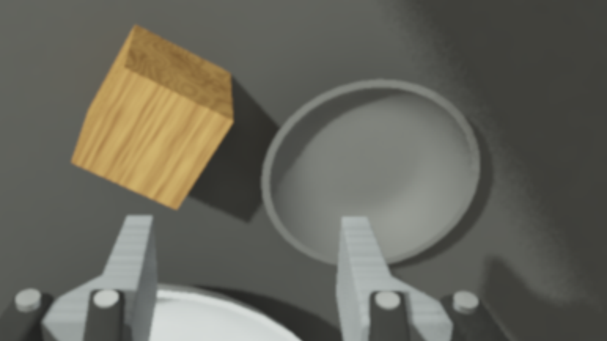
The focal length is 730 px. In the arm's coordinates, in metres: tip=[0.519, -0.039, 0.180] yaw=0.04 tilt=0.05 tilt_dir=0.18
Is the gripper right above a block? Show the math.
Block: at (156, 118)
Going straight down, the gripper lands at: (232, 60)
Gap right in the image ≈ -0.027 m
Gap up in the image ≈ -0.004 m
Image right, in the arm's axes = (cos(yaw), sin(yaw)) = (cos(0.04), sin(0.04)) = (0.999, 0.040)
Image up, in the arm's axes = (-sin(yaw), cos(yaw)) = (-0.040, 0.999)
Move = gap right · image right + gap up · image up = -0.027 · (0.999, 0.040) + (-0.004) · (-0.040, 0.999) = (-0.027, -0.005) m
Target = tip + move = (0.519, -0.039) + (-0.027, -0.005) = (0.492, -0.044) m
Length of the move = √((-0.027)² + (-0.005)²) = 0.027 m
Lined up (within 0.02 m)? 0.027 ≥ 0.02, so no
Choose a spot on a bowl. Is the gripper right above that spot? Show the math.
Bowl: at (371, 168)
Going straight down, the gripper lands at: (232, 60)
Gap right in the image ≈ 0.058 m
Gap up in the image ≈ -0.048 m
Image right, in the arm's axes = (cos(yaw), sin(yaw)) = (cos(0.04), sin(0.04)) = (0.999, 0.040)
Image up, in the arm's axes = (-sin(yaw), cos(yaw)) = (-0.040, 0.999)
Move = gap right · image right + gap up · image up = 0.058 · (0.999, 0.040) + (-0.048) · (-0.040, 0.999) = (0.060, -0.046) m
Target = tip + move = (0.519, -0.039) + (0.060, -0.046) = (0.579, -0.085) m
Length of the move = √(0.060² + (-0.046)²) = 0.076 m
Lined up (within 0.02 m)? 0.076 ≥ 0.02, so no
